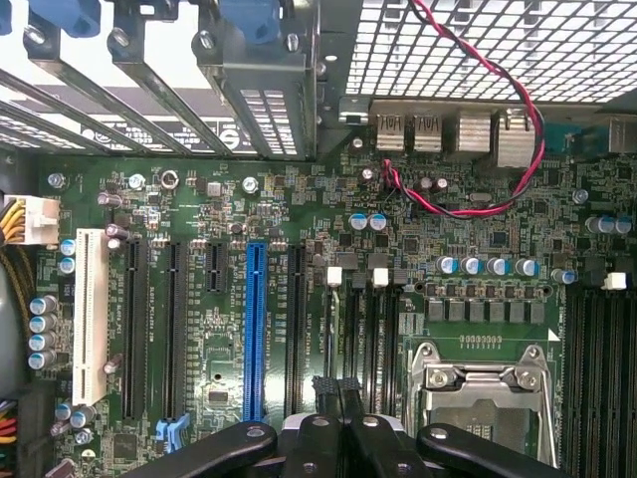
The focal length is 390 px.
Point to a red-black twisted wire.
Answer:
(538, 118)

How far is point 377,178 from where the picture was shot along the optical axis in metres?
0.205

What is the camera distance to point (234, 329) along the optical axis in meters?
0.205

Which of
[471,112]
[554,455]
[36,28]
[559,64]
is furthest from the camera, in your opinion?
[554,455]

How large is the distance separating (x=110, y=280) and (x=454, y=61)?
189 mm

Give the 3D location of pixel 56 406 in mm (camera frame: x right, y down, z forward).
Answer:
(-136, 85, 201)

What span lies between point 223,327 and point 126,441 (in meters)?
0.080

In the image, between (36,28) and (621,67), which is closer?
(36,28)

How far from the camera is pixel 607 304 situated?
0.203 m

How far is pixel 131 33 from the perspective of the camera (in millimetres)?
95

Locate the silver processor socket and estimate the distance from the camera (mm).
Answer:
(483,383), 199 mm

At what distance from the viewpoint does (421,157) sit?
8.05 inches

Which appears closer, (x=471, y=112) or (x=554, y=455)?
(x=471, y=112)

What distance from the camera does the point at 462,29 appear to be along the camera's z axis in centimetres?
11.2

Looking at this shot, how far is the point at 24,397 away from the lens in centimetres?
18.4

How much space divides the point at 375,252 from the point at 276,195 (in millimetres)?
60

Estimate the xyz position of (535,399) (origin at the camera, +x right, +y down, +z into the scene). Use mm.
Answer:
(112, 80, 199)

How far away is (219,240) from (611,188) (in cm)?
21.0

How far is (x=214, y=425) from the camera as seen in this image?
0.205m
